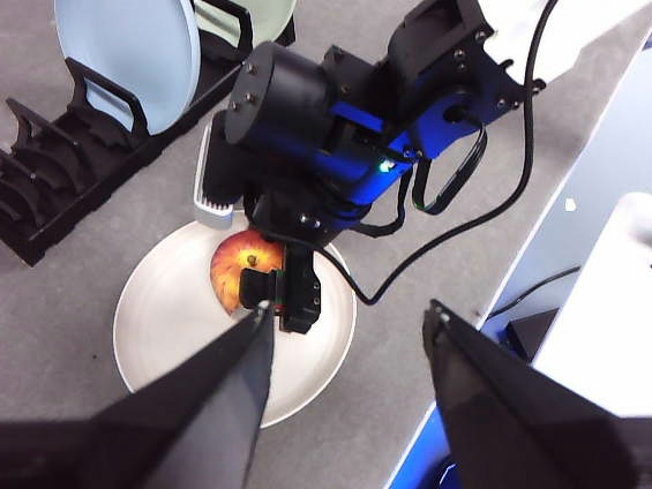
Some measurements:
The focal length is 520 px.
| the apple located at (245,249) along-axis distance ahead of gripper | 33 centimetres |
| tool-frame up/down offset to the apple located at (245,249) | 13 centimetres down |
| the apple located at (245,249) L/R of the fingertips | Left |
